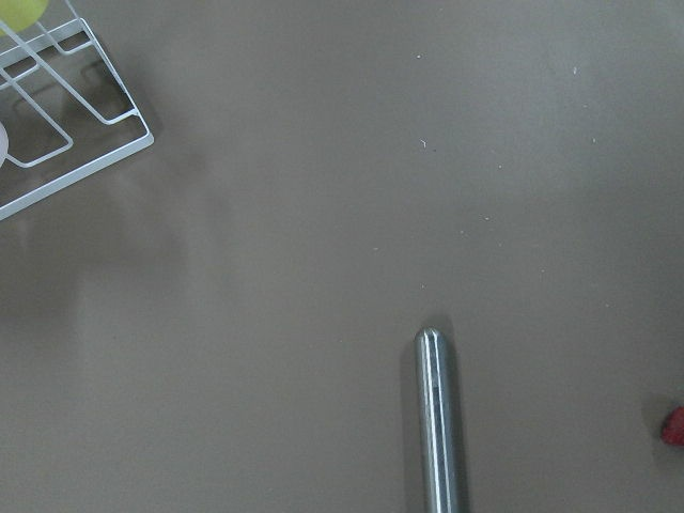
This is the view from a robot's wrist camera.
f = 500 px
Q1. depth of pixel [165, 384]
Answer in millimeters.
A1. 368 mm

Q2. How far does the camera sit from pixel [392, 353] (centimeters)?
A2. 38.5 cm

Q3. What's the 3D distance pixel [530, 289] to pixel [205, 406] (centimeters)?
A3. 27.0 cm

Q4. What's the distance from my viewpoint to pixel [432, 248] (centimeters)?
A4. 40.7 cm

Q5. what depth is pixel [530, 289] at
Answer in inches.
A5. 15.9 in

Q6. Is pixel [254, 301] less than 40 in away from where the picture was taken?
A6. yes

